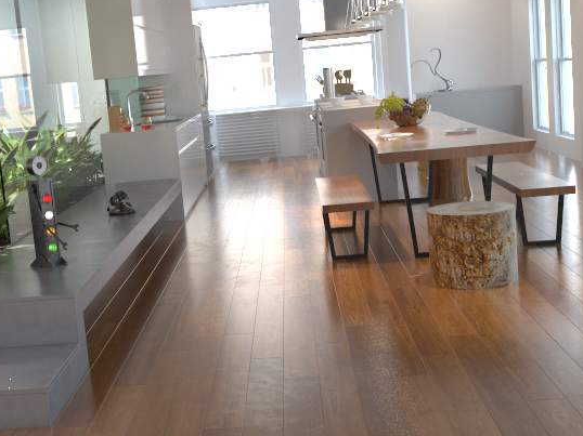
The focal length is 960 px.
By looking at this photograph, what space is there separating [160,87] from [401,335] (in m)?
6.19

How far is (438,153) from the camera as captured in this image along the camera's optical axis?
18.5 ft

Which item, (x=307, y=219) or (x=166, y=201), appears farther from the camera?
(x=307, y=219)

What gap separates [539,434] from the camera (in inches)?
126

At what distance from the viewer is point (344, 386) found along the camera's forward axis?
3.79 m

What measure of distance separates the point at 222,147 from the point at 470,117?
3.34m

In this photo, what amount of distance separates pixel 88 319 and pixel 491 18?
351 inches

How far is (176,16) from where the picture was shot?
10582 millimetres

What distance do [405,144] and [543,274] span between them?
1197 millimetres

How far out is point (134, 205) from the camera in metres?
6.81

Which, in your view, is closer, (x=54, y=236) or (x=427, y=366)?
(x=427, y=366)

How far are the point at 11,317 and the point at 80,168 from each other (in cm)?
351

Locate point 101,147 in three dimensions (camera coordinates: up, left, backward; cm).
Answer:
(62, 167, -831)

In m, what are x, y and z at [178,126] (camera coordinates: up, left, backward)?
(0.82, 1.01, -8.50)

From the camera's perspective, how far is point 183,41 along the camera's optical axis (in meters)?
10.6

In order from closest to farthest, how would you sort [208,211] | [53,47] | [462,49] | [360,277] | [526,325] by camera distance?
[526,325]
[360,277]
[53,47]
[208,211]
[462,49]

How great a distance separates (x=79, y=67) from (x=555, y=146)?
5.75 metres

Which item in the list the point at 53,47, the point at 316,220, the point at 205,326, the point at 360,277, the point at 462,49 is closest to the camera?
the point at 205,326

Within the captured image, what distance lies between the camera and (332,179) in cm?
724

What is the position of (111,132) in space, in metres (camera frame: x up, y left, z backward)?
(0.76, 1.60, -8.43)

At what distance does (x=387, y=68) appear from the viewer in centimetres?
1318

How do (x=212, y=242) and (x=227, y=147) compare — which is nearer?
(x=212, y=242)

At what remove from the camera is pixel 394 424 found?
11.0 feet
